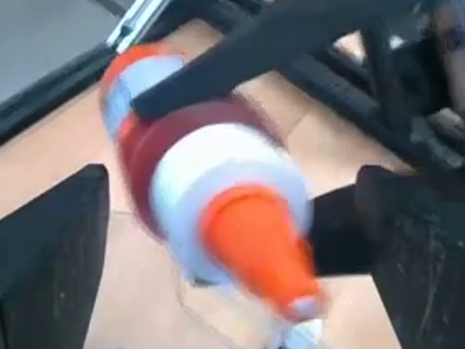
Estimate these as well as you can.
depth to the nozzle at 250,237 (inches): 3
